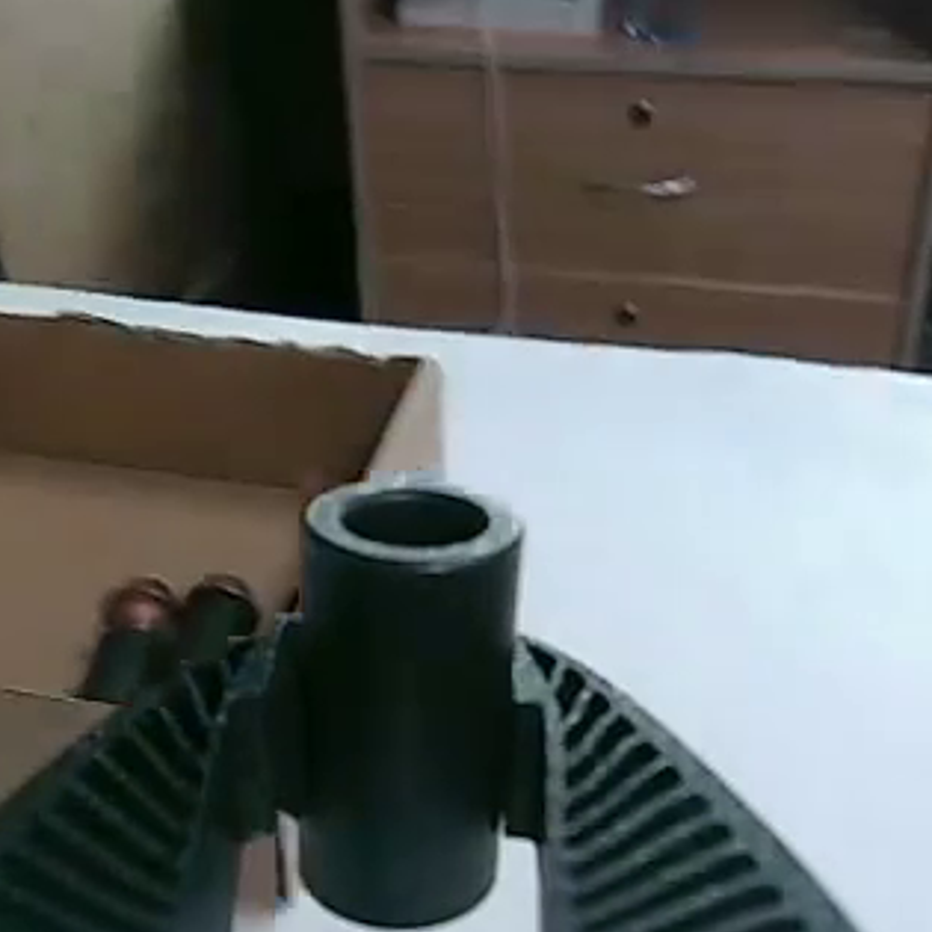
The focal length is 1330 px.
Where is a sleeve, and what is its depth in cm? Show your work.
Location: (412, 770)
Opposite edges: (394, 927), (401, 481)
Size in the image = sqrt((401 - 394)^2 + (927 - 481)^2) = 446 px
Real size: about 4.5 cm
Depth = focal length * real size / size in the image = 1330 * 4.5 / 446 = 13.4 cm
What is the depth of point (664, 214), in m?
1.67
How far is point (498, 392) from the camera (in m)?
0.48
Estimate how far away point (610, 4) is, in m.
1.67
